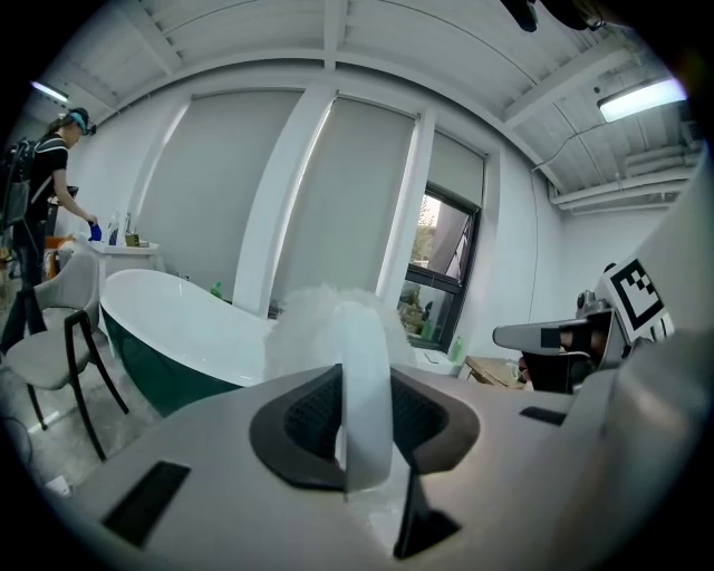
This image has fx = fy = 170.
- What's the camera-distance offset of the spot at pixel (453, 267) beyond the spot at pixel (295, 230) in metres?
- About 0.43 metres
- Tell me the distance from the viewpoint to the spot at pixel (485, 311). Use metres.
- About 1.25 metres
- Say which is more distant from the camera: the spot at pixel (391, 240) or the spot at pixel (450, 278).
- The spot at pixel (450, 278)
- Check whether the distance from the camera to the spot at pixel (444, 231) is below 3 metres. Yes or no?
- Yes
